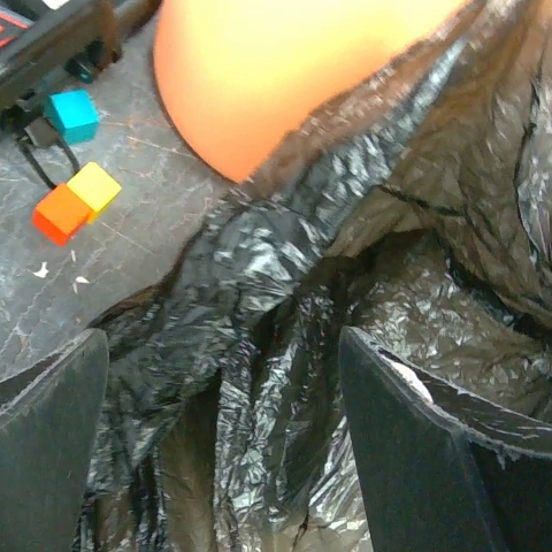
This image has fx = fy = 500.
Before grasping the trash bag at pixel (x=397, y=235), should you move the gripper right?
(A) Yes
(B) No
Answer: (A) Yes
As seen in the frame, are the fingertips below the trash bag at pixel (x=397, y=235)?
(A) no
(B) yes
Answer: (B) yes
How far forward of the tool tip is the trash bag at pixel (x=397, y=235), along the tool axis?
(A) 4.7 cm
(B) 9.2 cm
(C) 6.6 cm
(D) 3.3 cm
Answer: (B) 9.2 cm
